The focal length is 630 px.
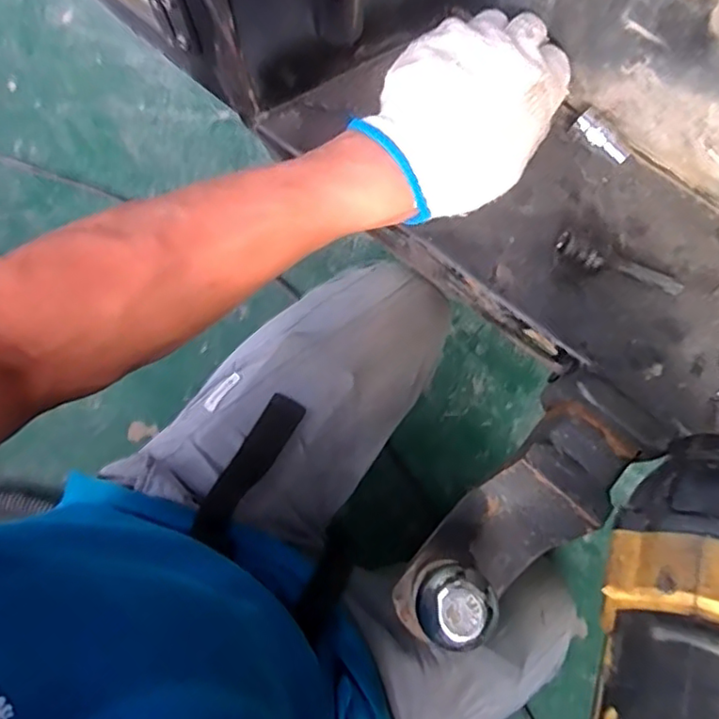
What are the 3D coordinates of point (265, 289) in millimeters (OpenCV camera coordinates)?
(-140, -105, 936)

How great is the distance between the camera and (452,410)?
89.6 cm

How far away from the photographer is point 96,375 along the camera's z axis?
333 millimetres

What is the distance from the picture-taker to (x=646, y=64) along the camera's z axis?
0.35 meters

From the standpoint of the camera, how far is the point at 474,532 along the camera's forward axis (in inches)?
16.73

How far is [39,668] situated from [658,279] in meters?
0.38

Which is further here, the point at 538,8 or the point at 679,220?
the point at 679,220

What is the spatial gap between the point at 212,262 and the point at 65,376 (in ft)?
0.32

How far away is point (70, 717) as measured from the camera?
245 millimetres

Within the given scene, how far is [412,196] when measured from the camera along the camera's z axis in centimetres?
32.1

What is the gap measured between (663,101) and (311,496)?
0.41 m

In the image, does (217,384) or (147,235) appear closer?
(147,235)

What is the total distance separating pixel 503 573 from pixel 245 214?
288mm

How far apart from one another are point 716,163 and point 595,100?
81 millimetres

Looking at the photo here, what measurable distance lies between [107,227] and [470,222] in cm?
21.0

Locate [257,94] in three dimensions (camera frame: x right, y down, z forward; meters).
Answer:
(-0.063, -0.163, 0.384)

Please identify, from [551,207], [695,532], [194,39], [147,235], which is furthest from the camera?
[551,207]

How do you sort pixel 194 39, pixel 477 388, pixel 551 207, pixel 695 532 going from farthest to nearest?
pixel 477 388 > pixel 551 207 > pixel 194 39 > pixel 695 532

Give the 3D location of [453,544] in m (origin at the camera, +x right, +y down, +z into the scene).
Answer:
(0.064, 0.126, 0.426)

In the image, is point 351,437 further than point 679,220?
Yes

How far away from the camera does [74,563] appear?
350mm

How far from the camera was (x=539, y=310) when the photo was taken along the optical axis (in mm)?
380

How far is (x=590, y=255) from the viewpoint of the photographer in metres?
0.36
